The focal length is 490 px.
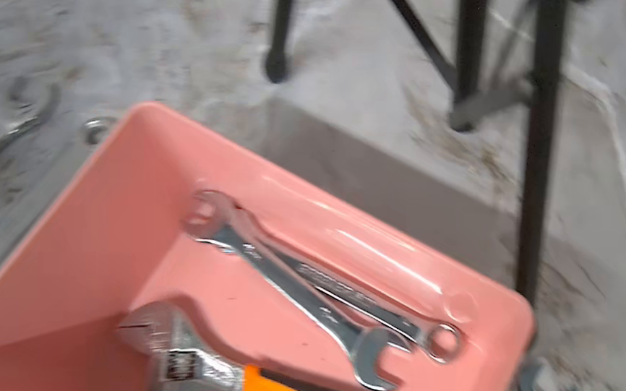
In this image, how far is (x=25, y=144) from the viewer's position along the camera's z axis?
0.41 m

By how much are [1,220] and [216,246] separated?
15.3 centimetres

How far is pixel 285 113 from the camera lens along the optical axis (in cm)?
37.7

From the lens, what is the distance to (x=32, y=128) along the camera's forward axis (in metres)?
0.42

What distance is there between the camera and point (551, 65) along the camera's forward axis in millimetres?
164

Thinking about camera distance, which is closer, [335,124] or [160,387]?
[160,387]

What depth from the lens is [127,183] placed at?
11.81 inches

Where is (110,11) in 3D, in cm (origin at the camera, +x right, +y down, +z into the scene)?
(-15.1, -13.1, 45.5)

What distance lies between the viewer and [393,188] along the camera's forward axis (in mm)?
333

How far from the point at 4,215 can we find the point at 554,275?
371 mm

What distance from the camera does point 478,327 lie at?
10.35 inches

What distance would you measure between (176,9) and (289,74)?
0.370 feet

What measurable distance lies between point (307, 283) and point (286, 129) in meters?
0.11

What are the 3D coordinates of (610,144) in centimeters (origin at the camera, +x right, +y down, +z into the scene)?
(20.6, -3.5, 30.9)

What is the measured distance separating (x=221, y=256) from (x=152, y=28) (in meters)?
0.20

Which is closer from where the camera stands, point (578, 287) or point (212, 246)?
point (578, 287)

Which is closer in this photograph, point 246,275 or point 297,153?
point 246,275

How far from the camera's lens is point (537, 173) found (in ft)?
0.63

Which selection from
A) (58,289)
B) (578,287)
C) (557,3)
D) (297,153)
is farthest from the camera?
(297,153)

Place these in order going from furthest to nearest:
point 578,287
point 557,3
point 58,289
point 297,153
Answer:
point 297,153, point 58,289, point 578,287, point 557,3

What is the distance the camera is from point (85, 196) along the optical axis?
286mm

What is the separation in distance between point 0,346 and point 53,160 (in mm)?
159

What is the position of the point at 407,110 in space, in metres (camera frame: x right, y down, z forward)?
(0.071, -0.057, 0.357)
